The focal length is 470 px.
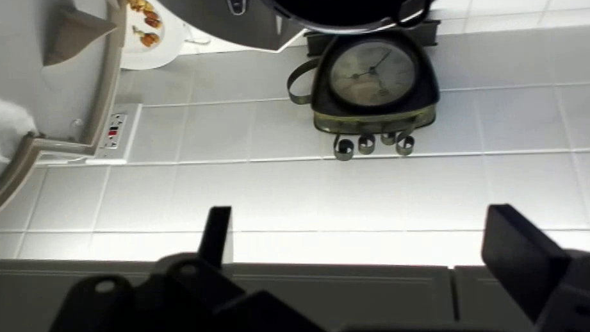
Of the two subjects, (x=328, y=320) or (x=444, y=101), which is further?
(x=444, y=101)

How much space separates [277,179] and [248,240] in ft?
0.328

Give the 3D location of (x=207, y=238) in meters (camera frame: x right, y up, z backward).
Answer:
(-0.025, -0.021, -0.132)

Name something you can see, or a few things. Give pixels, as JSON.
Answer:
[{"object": "lid", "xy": [6, 13]}]

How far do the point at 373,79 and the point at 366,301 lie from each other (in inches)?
19.12

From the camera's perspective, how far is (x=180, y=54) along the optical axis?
83.7 centimetres

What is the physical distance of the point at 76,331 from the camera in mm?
92

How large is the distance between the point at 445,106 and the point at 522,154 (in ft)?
0.414

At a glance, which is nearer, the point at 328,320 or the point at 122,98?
the point at 328,320

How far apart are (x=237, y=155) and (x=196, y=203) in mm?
97

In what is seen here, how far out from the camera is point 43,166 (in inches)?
29.56

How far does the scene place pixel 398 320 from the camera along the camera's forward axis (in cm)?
26.8

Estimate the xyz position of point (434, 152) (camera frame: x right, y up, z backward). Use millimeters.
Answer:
(198, 19, -684)

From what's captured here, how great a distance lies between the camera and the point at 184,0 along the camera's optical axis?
35.8 centimetres

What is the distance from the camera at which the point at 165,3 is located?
35.2 cm

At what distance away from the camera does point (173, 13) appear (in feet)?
1.179

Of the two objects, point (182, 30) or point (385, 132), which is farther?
point (182, 30)

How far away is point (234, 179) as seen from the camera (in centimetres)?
70.2
